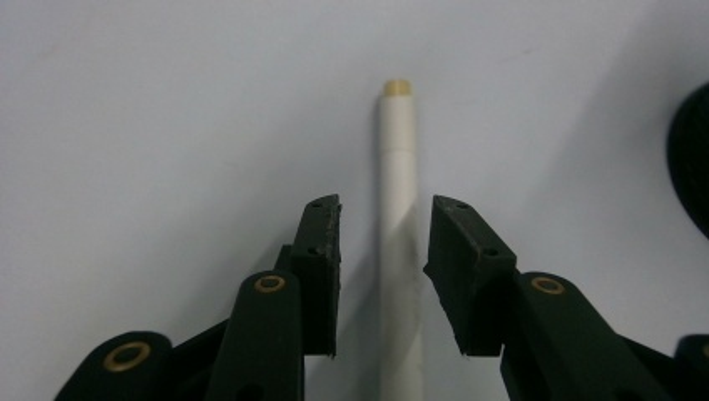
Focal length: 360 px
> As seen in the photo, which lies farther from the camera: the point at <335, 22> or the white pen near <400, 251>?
the point at <335, 22>
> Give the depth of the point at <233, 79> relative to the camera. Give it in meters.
0.143 meters.
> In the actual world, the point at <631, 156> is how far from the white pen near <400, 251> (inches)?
Straight line: 4.1 inches.
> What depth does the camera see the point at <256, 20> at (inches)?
It's roughly 6.0 inches from the lens.
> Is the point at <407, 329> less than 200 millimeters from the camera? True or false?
True
